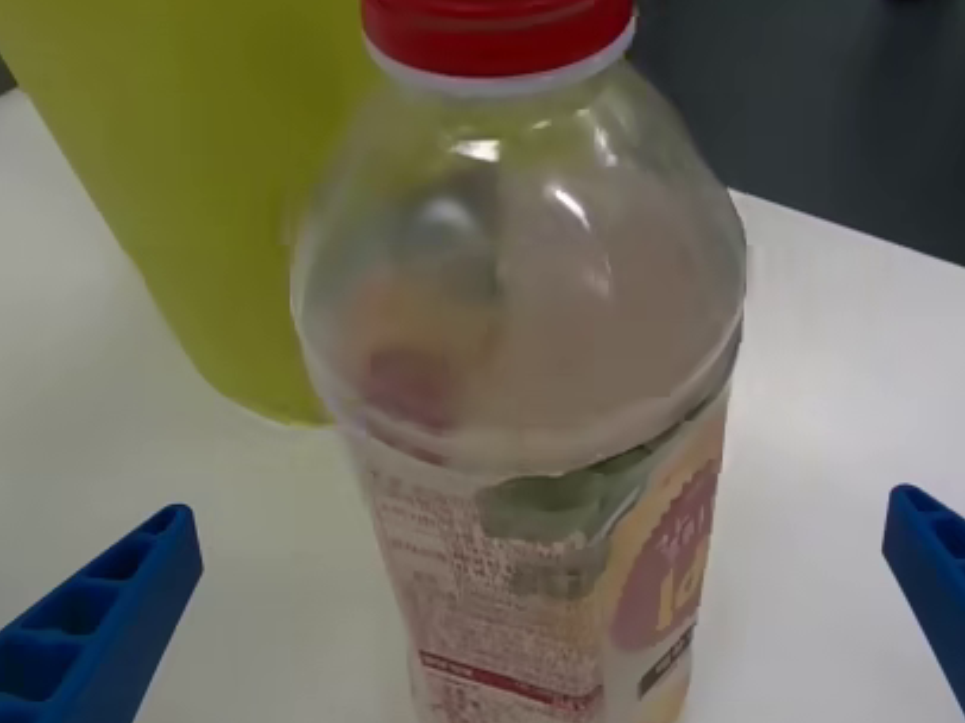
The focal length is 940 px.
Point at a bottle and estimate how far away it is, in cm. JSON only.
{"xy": [521, 310], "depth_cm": 11.2}
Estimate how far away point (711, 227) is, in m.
0.122
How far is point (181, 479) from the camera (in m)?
0.288
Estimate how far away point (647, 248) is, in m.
0.114
